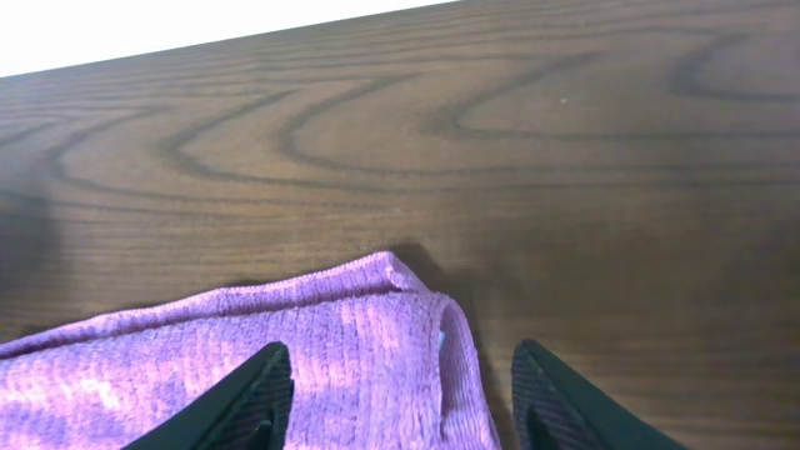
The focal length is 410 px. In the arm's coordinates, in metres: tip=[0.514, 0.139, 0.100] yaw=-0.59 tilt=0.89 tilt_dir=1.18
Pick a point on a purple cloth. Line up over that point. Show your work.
Purple cloth: pixel (101, 375)
Where the gripper would land: (437, 388)
Gap right in the picture ~ -0.171 m
Gap up in the picture ~ 0.007 m
Picture right, in the arm's axes = (cos(yaw), sin(yaw)) = (cos(-0.59), sin(-0.59)) = (0.831, -0.556)
Picture up, in the arm's axes = (-sin(yaw), cos(yaw)) = (0.556, 0.831)
Move = gap right * picture right + gap up * picture up = -0.171 * (0.831, -0.556) + 0.007 * (0.556, 0.831) = (-0.138, 0.101) m
New position = tip + move = (0.514, 0.139) + (-0.138, 0.101) = (0.376, 0.240) m
Length of the move = sqrt((-0.138)**2 + 0.101**2) = 0.171 m
Lined up before the move (within 0.02 m)? 0.171 >= 0.02, so no
